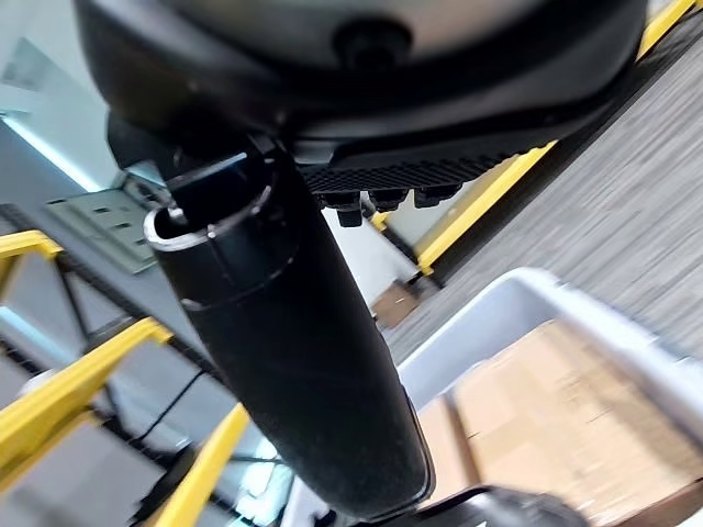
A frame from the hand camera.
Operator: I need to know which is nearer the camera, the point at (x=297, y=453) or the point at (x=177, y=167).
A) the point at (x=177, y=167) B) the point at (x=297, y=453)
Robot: A
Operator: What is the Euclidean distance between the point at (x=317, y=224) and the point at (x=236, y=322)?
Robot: 25 mm.
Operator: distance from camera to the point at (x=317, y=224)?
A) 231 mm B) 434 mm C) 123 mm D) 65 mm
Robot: D
